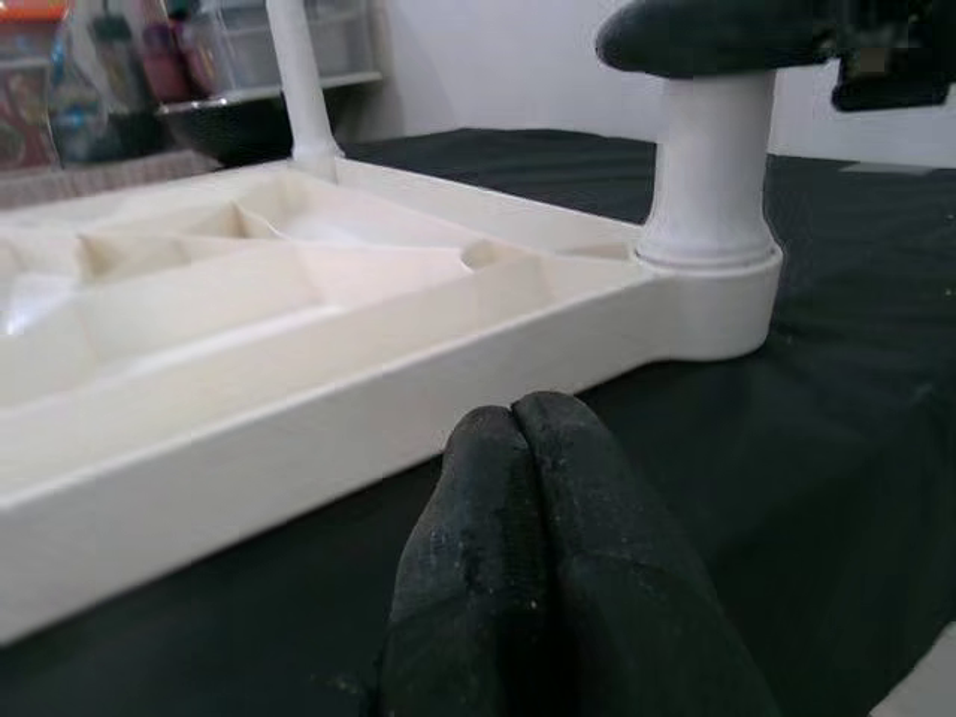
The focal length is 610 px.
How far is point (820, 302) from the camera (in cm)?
27.8
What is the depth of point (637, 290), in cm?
21.7
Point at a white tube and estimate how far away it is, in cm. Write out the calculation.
Position in the image: (705, 223)
Edges: (704, 266), (706, 80)
Apparent span = √((706 - 704)² + (266 - 80)²) = 186 px
Physical span ≈ 6.3 cm
Depth = focal length × physical span / apparent span = 610 × 6.3 / 186 = 20.7 cm
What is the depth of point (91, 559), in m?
0.153
